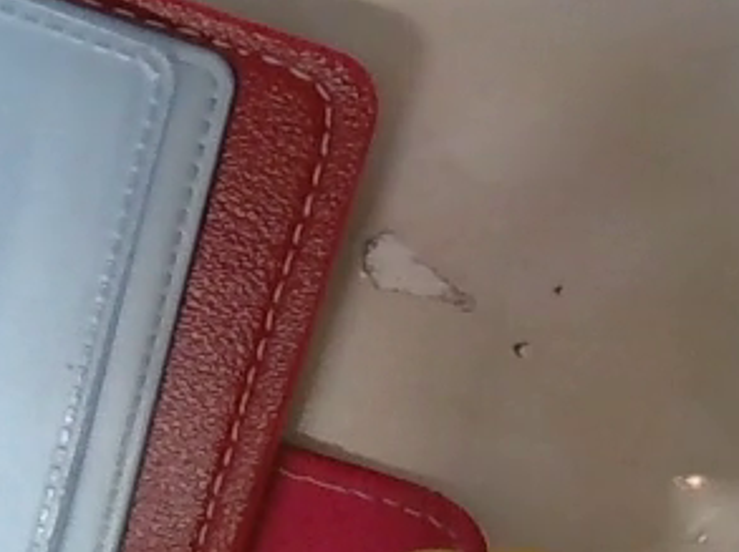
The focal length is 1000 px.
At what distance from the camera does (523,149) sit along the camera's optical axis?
0.306 ft

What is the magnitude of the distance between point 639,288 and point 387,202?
0.026 meters

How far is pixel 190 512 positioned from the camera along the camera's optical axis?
0.107 meters

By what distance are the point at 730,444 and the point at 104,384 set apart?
64mm

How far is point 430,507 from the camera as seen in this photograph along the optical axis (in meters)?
0.105

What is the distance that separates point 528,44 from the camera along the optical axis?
9.0 cm

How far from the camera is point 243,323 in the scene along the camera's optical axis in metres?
0.101

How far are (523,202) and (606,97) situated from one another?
0.013 m

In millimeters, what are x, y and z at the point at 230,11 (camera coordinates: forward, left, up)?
(93, 13, 25)

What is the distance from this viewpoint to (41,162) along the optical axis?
0.322 feet

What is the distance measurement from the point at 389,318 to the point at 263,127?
0.023 m

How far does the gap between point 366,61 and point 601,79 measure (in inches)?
0.87

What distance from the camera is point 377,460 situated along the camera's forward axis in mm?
106

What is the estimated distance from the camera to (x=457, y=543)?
0.345 ft

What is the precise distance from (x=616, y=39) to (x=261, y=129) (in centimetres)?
3.4

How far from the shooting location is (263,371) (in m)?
0.102

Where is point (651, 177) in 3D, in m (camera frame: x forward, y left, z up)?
(0.092, -0.027, 0.009)

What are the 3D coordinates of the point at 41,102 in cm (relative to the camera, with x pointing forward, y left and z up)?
(9.6, 3.1, 1.7)
